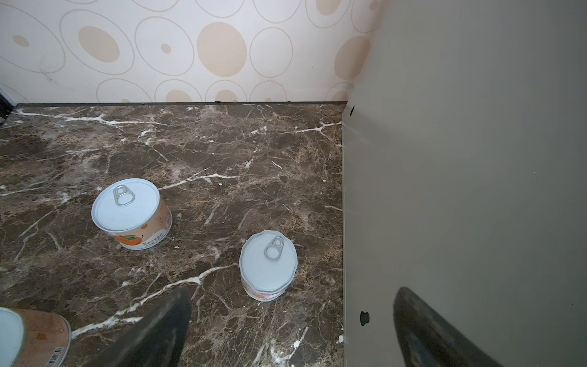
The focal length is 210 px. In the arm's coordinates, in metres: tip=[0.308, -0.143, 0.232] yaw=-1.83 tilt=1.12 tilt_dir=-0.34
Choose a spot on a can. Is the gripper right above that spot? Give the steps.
Can: pixel (131, 213)
Where the gripper would land: (258, 334)
Gap right in the image ≈ -0.177 m
Gap up in the image ≈ 0.117 m
Image right, in the arm's axes = (cos(yaw), sin(yaw)) = (cos(-1.83), sin(-1.83)) = (-0.256, -0.967)
Image up, in the arm's axes = (-sin(yaw), cos(yaw)) = (0.967, -0.256)
Move = gap right × image right + gap up × image up = -0.177 × (-0.256, -0.967) + 0.117 × (0.967, -0.256) = (0.158, 0.141) m
Goal = tip + move = (0.308, -0.143) + (0.158, 0.141) = (0.466, -0.002) m
Length of the move = √(0.158² + 0.141²) = 0.212 m
Lined up (within 0.02 m)? 0.212 ≥ 0.02, so no
